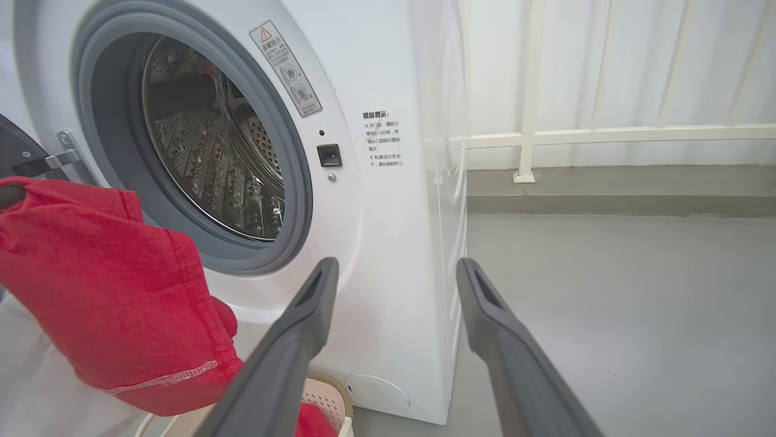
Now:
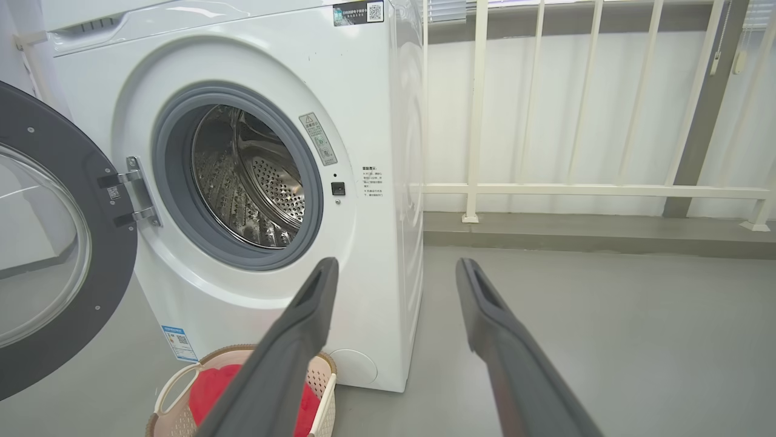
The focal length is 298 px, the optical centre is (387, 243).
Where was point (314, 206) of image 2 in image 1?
[297, 186]
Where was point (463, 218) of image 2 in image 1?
[515, 177]
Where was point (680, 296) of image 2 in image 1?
out of view
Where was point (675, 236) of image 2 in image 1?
out of view
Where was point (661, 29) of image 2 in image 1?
out of view
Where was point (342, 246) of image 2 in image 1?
[347, 241]
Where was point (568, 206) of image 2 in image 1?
[653, 156]
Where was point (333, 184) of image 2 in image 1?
[321, 149]
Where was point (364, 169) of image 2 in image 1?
[365, 116]
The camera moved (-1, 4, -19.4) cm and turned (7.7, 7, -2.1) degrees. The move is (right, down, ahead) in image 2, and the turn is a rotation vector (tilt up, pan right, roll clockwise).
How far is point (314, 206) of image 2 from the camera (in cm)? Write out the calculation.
Match in image 1: (297, 186)
Lens distortion: small
With the camera's turn undone = (297, 186) rotated by (-7.7, -7, 2.1) degrees = (259, 221)
Disparity in x = 259 - 314 = -55 px
Pixels from centre = 259 - 387 = -128 px
Depth = (focal length * move right - pixels from centre * move ahead) / disparity = (298 * (-1) - (-128) * (-19.4)) / (-55) = (-298 - 2483.2) / (-55) = -2781.2 / (-55) = 50.6 cm
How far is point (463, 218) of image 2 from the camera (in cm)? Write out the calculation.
Match in image 1: (515, 177)
Lens distortion: small
With the camera's turn undone = (515, 177) rotated by (-7.7, -7, 2.1) degrees = (473, 224)
Disparity in x = 473 - 463 = 10 px
Pixels from centre = 473 - 387 = 86 px
Depth = (focal length * move right - pixels from centre * move ahead) / disparity = (298 * (-1) - 86 * (-19.4)) / 10 = (-298 - (-1668.4)) / 10 = 1370.4 / 10 = 137.0 cm
